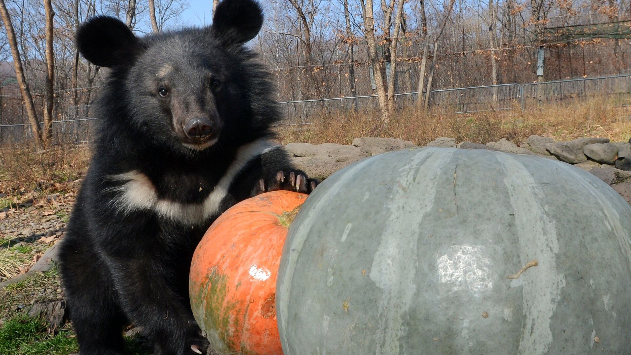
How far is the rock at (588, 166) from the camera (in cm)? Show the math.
Edges: (573, 165), (600, 164)
True size ≈ 34.0 cm
Size in pixels = sqrt((600 - 573)^2 + (165 - 164)^2) = 27 px
Focal length ≈ 510 px
Depth = focal length * true size / size in pixels = 510 * 34.0 / 27 = 642.2 cm
